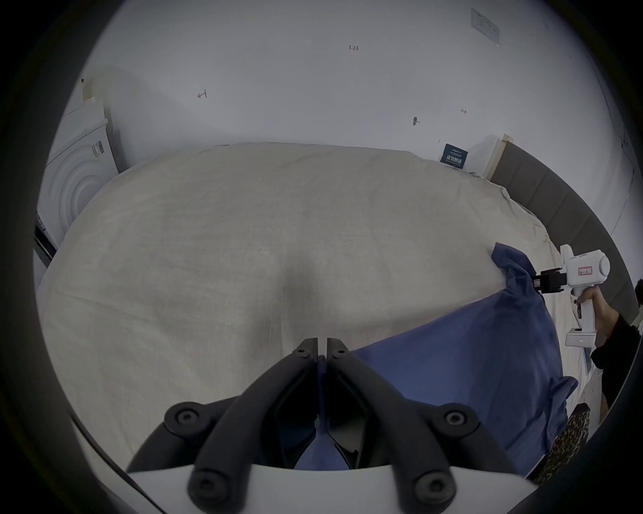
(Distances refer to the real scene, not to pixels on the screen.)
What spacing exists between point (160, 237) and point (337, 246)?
323 millimetres

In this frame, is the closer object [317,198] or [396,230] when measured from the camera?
[396,230]

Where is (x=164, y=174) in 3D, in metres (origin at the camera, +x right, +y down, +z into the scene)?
(-0.519, -0.274, 0.445)

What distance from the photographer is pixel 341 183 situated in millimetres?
431

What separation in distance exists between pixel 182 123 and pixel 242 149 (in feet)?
1.448

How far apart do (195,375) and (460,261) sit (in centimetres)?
44.3

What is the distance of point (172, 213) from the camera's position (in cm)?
31.2

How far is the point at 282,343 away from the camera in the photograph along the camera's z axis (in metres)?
0.189

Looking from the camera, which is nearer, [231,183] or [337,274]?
[337,274]

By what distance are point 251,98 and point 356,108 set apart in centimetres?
45.2

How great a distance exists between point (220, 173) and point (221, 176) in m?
0.024

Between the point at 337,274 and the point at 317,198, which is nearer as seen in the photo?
the point at 337,274

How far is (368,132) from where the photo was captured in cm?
73.0

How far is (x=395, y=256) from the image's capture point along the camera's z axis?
0.288 m

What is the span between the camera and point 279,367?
7.7 centimetres

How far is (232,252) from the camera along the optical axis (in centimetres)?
26.1

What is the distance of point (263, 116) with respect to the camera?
2.135 ft

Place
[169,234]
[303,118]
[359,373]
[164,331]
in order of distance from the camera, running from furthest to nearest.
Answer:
1. [303,118]
2. [169,234]
3. [164,331]
4. [359,373]

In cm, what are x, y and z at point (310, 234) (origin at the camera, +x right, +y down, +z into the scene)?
(-1.9, -3.6, 29.9)

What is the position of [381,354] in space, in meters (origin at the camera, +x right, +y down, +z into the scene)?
(0.062, 0.101, 0.175)

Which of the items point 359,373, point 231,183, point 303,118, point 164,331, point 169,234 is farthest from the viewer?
point 303,118

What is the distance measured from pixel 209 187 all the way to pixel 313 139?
0.562 m

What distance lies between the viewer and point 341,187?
418 millimetres
